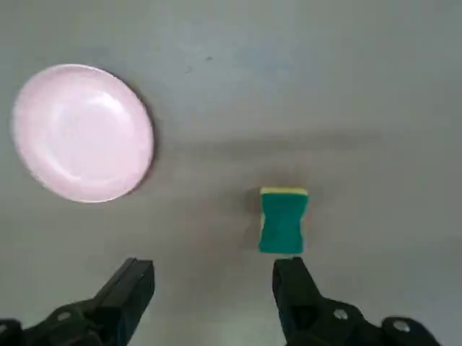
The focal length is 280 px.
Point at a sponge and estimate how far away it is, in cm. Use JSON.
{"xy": [284, 205], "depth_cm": 41.1}
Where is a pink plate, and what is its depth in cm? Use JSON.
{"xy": [82, 129], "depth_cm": 41.2}
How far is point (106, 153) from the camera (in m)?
0.418
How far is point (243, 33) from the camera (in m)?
0.373
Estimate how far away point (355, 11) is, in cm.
36.1
